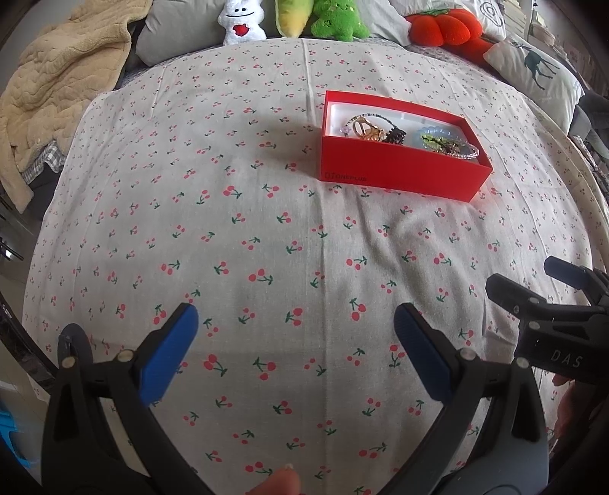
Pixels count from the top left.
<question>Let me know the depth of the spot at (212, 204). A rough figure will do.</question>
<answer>Approximately 21 cm.</answer>
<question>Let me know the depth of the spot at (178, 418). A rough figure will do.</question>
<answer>Approximately 12 cm.</answer>
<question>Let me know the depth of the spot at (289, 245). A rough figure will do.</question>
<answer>Approximately 19 cm.</answer>
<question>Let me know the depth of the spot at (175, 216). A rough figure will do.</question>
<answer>Approximately 21 cm.</answer>
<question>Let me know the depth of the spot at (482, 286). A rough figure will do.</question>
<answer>Approximately 16 cm.</answer>
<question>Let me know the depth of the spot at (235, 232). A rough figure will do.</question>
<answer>Approximately 19 cm.</answer>
